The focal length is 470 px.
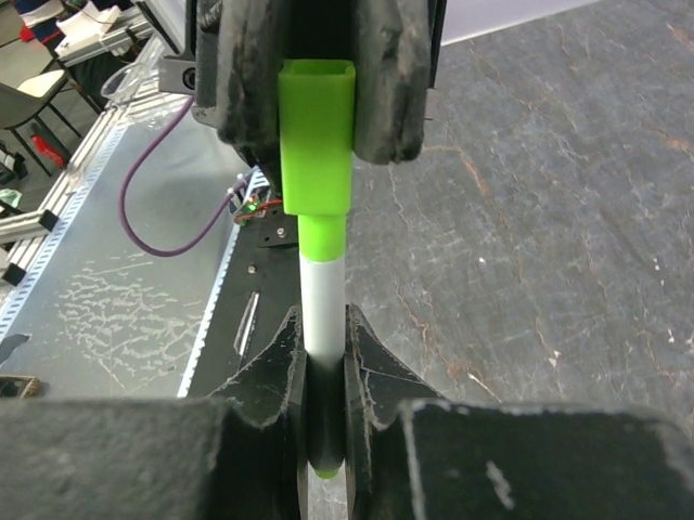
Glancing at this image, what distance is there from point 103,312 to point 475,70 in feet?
1.823

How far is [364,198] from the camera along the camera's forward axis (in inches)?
20.76

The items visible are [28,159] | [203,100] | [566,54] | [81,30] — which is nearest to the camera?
[203,100]

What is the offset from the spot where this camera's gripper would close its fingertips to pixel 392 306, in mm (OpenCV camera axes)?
(47, 25, 283)

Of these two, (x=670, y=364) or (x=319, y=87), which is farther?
(x=670, y=364)

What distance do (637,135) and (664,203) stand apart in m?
0.085

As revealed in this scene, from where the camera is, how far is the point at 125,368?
505 millimetres

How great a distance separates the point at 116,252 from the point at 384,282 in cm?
40.7

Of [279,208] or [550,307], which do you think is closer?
[550,307]

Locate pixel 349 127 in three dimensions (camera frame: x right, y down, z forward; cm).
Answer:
(0.0, -2.0, 7.0)

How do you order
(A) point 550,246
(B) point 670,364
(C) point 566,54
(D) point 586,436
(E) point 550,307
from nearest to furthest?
(D) point 586,436 → (B) point 670,364 → (E) point 550,307 → (A) point 550,246 → (C) point 566,54

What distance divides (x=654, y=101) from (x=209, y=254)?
499 mm

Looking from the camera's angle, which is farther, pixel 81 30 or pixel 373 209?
pixel 81 30

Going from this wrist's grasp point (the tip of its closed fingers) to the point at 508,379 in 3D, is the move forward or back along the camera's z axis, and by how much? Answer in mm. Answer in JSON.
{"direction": "forward", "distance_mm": 206}

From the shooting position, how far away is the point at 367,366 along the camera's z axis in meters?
0.093

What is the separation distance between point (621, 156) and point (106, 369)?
1.873 feet

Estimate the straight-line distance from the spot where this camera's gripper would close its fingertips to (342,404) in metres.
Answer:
0.077

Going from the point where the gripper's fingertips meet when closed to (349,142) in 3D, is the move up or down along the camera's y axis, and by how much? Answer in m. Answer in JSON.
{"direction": "up", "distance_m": 0.035}

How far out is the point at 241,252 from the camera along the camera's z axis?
0.544 meters

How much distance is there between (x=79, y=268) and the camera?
65.4 cm

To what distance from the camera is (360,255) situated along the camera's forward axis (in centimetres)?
48.0

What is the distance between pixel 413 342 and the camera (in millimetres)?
402

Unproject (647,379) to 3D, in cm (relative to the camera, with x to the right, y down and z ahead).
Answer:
(20.5, 8.2, 32.2)

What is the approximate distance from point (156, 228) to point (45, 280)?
0.196 metres

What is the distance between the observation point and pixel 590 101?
1.606 feet

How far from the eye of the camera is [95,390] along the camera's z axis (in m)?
0.502

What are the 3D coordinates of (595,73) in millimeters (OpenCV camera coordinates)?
(268, -202, 510)
